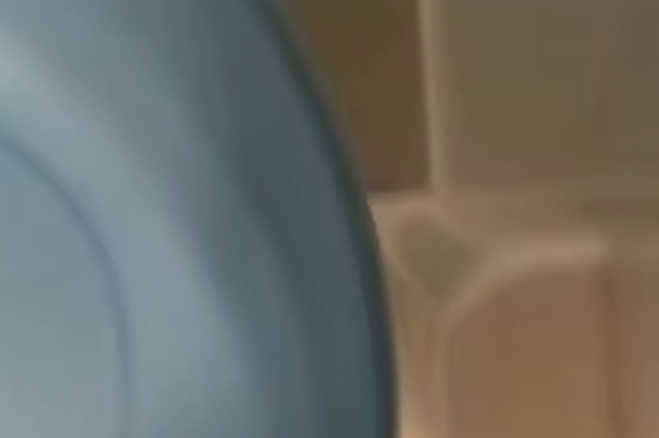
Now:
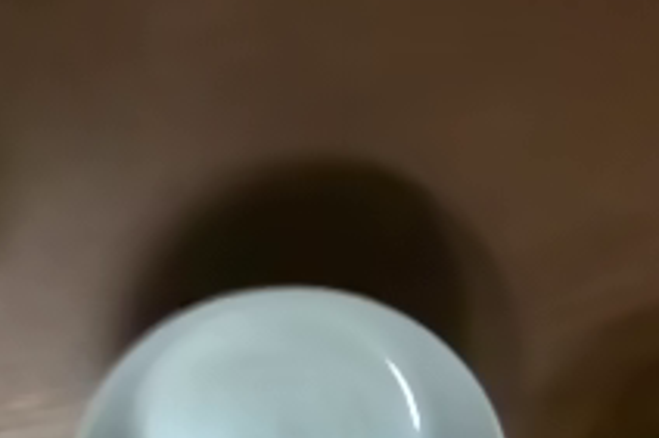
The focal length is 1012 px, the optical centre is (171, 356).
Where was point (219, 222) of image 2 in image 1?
out of view
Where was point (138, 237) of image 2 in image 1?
out of view
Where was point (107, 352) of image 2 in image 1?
out of view
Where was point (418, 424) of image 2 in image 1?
out of view
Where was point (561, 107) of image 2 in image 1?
out of view
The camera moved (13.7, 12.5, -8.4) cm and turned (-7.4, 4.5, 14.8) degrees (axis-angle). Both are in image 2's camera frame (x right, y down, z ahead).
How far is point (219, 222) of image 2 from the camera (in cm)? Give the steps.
Match in image 1: out of view, so can't triangulate
Estimated depth ≈ 30.1 cm
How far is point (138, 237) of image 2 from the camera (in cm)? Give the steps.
Match in image 1: out of view, so can't triangulate
Estimated depth ≈ 30.4 cm
